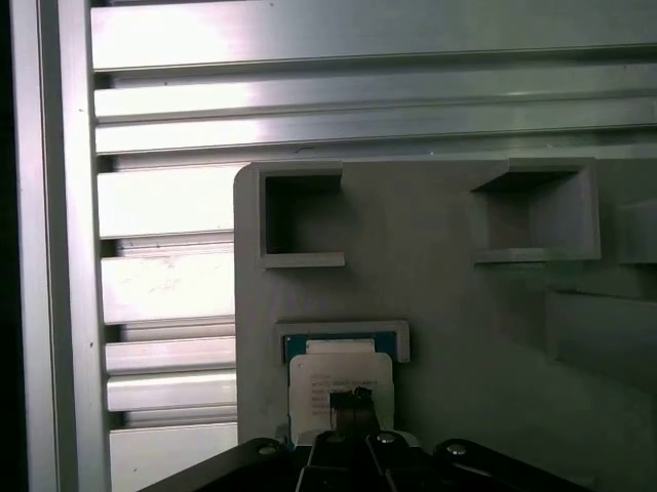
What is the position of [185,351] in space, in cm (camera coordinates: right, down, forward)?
(-6.5, 4.7, 18.8)

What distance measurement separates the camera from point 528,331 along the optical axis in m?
0.18

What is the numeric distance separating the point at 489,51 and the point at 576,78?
0.147 feet

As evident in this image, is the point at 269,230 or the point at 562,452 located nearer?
the point at 269,230

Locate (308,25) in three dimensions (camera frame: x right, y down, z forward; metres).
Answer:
(-0.009, -0.108, 0.194)

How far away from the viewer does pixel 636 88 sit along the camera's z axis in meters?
0.20

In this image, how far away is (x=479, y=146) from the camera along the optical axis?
19.5 cm

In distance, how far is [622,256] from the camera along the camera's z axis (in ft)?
0.61

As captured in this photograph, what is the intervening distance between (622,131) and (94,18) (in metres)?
0.26

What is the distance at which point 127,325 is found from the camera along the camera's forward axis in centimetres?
19.0

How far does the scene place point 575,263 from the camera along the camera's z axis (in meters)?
0.19

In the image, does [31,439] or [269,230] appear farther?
[31,439]

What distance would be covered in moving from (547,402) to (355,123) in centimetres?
15.7

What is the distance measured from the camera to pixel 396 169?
0.19 m

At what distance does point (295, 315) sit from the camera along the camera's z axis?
0.603 feet

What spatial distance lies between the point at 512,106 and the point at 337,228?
4.12 inches

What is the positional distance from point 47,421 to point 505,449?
0.21 meters

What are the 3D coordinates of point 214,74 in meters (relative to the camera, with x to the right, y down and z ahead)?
(-0.054, -0.084, 0.194)

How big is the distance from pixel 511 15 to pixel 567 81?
4.2 centimetres

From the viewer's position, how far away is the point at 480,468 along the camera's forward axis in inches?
3.88
